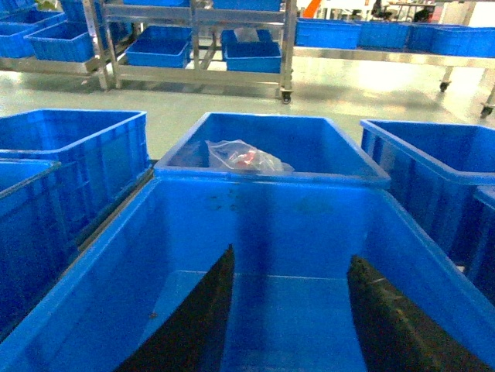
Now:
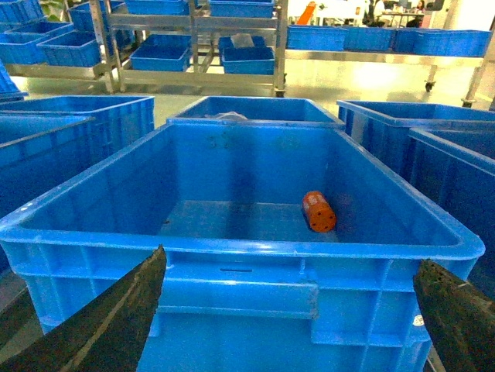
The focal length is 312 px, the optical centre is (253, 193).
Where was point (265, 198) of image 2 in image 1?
[282, 269]
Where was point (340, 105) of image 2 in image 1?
[365, 126]
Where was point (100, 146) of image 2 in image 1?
[72, 191]
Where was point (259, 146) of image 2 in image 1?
[277, 208]
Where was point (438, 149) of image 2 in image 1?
out of view
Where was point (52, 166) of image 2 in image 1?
out of view
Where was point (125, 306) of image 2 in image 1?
on the gripper
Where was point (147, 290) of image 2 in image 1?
on the gripper
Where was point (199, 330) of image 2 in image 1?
out of view
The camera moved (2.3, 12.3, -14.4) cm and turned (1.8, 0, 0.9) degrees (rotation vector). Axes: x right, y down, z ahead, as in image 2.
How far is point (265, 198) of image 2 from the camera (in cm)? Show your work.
In image 1: (282, 269)
Lens distortion: small
Without the rotation = (282, 269) rotated by (-1.8, 0, -0.9) degrees = (284, 279)
Parallax in y = 279 - 198 = 81 px
Pixels from centre = 279 - 193 = 86 px
Depth = (focal length * move down - pixels from centre * move ahead) / parallax = (312 * 12.3 - 86 * (-14.4)) / 81 = (3837.6 - (-1238.4)) / 81 = 5076 / 81 = 62.7 cm
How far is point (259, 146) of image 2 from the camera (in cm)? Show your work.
In image 1: (277, 208)
Lens distortion: small
Without the rotation = (277, 208) rotated by (-1.8, 0, -0.9) degrees = (277, 217)
Parallax in y = 217 - 146 = 71 px
Pixels from centre = 217 - 193 = 24 px
Depth = (focal length * move down - pixels from centre * move ahead) / parallax = (312 * 12.3 - 24 * (-14.4)) / 71 = (3837.6 - (-345.6)) / 71 = 4183.2 / 71 = 58.9 cm
